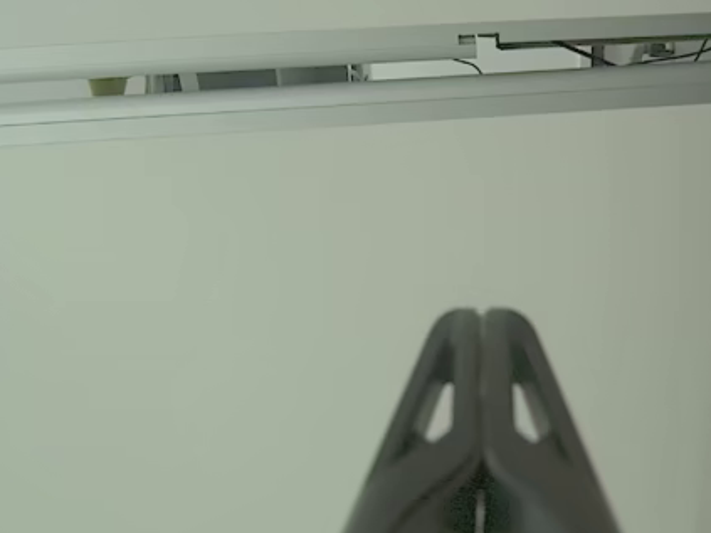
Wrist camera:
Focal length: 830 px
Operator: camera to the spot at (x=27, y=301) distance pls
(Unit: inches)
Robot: Its depth is about 34.1 in.
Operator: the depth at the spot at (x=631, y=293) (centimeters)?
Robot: 80.3 cm from the camera.
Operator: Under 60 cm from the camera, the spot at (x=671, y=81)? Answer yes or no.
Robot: no
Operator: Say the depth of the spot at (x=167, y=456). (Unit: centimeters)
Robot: 91.8 cm from the camera.
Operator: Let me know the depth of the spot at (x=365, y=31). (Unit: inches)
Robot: The depth is 29.4 in.
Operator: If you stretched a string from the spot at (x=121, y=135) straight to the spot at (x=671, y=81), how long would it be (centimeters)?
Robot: Approximately 49.6 cm.
